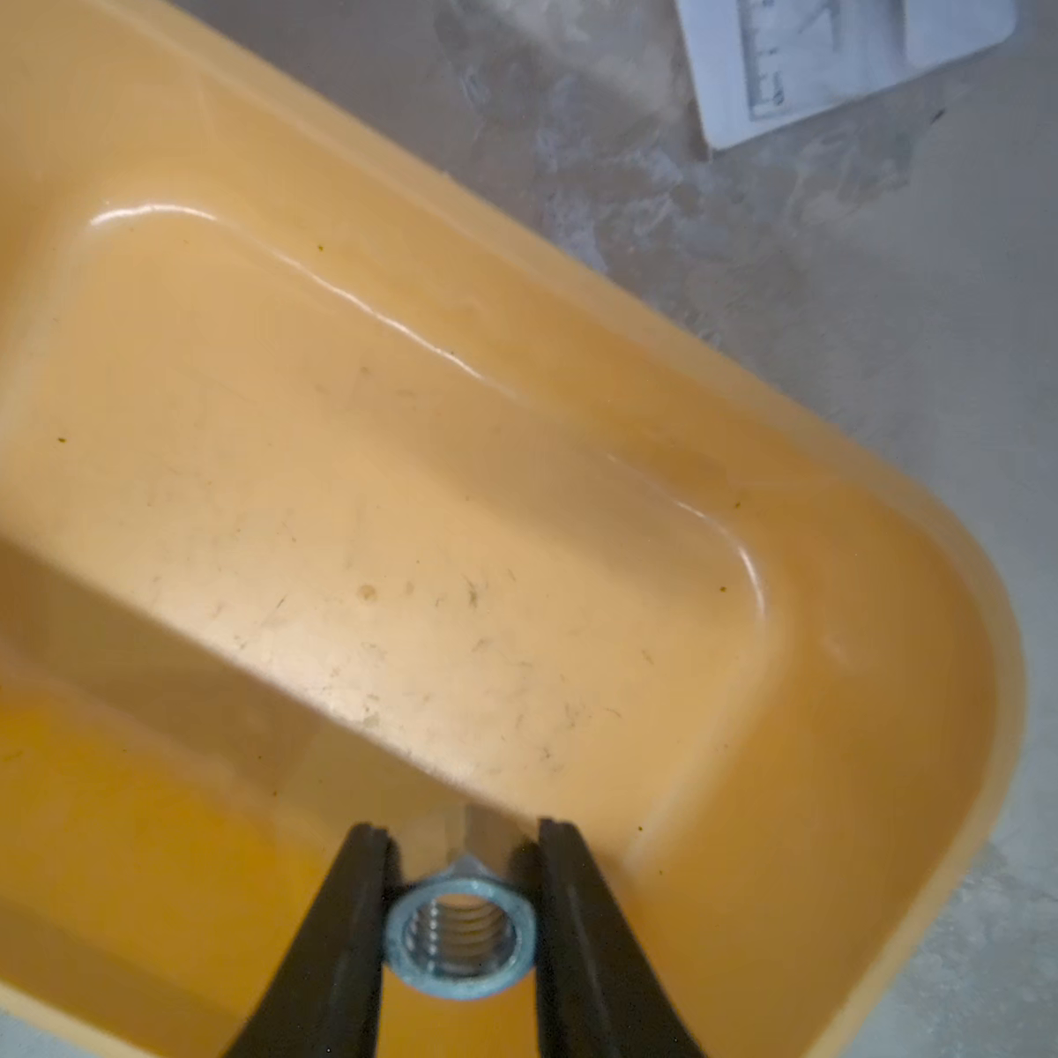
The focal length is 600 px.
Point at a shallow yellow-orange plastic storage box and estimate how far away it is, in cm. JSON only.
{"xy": [187, 512], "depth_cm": 16.6}
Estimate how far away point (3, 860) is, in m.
0.133
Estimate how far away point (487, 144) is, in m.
0.155
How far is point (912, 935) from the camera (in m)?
0.116
